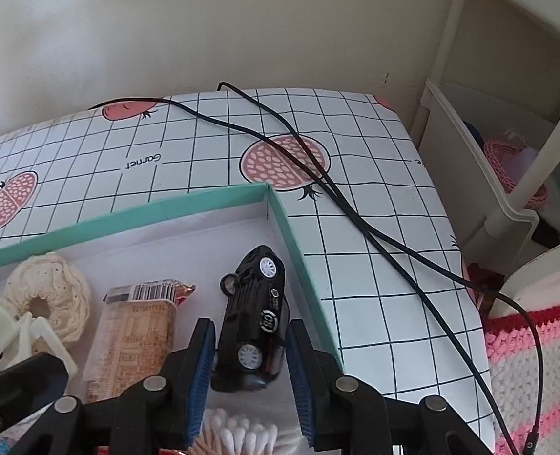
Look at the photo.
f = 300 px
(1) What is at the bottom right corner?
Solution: It is a pink and white knitted or crocheted fabric.
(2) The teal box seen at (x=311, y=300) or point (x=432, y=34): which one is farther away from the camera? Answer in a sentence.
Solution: Point (x=432, y=34) is deeper.
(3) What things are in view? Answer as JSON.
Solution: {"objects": ["black toy car", "teal-edged tray", "packaged snack", "cotton swabs", "cream-colored ring-shaped item", "black cables", "grid tablecloth", "white storage rack", "pink and white knitted fabric", "black gripper fingers"]}
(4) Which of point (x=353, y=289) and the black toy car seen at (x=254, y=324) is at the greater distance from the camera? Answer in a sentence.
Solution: I'd go with point (x=353, y=289).
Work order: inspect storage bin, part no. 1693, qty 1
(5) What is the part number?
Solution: Part no. 1693
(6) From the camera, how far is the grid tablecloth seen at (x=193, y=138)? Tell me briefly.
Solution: Roughly 23.6 cm from the viewpoint.
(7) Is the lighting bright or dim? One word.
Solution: Bright
